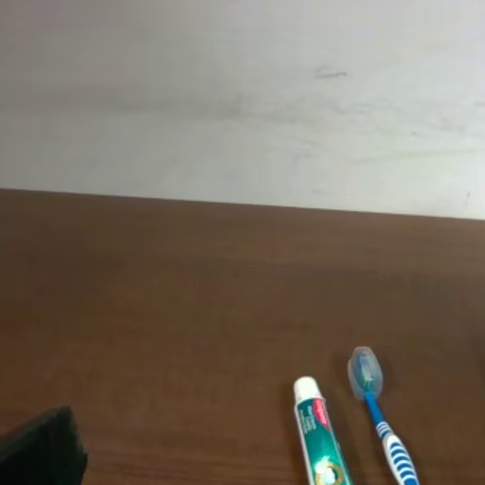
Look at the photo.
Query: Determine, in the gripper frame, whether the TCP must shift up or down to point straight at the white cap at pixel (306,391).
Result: It's down in the gripper's frame.
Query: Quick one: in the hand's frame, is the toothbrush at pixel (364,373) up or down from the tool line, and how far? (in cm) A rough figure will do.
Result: Move 14 cm down.
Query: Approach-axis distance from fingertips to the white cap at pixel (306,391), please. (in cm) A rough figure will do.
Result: That'd be 17 cm.
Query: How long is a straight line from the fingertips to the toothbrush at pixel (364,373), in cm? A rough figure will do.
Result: 24 cm.
